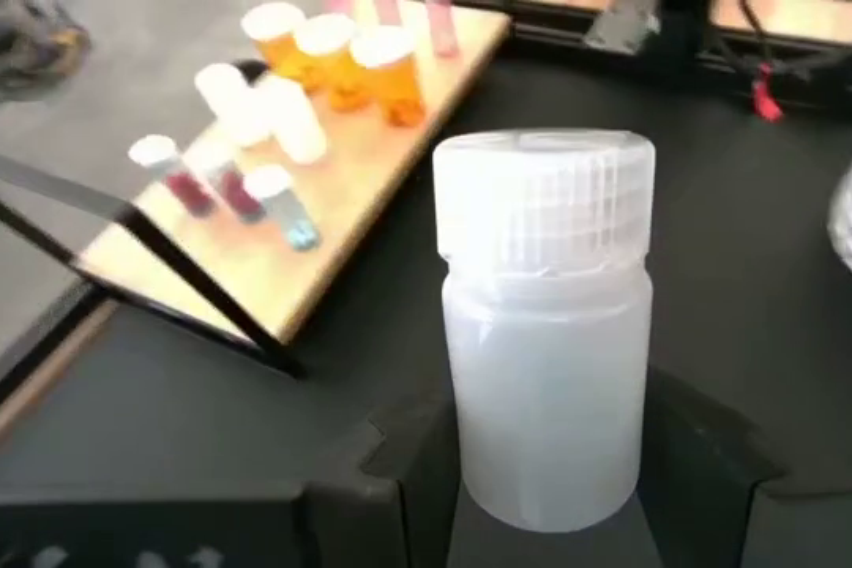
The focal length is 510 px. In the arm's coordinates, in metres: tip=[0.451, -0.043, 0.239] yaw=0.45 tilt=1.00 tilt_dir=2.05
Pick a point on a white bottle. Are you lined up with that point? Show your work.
White bottle: pixel (543, 322)
Where the gripper would land if lowered vertically: (543, 377)
Gap right in the image ≈ -0.003 m
Gap up in the image ≈ -0.010 m, ignoring height (the point only appears above the landing spot because of the viewpoint)
Image right, in the arm's axes = (cos(yaw), sin(yaw)) = (cos(0.45), sin(0.45)) = (0.900, 0.435)
Image up, in the arm's axes = (-sin(yaw), cos(yaw)) = (-0.435, 0.900)
Move = gap right × image right + gap up × image up = -0.003 × (0.900, 0.435) + (-0.010) × (-0.435, 0.900) = (0.002, -0.010) m
Goal = tip + move = (0.451, -0.043) + (0.002, -0.010) = (0.453, -0.053) m
Distance to move = √(0.002² + (-0.010)²) = 0.010 m
Lined up (within 0.02 m)? 0.010 < 0.02, so yes
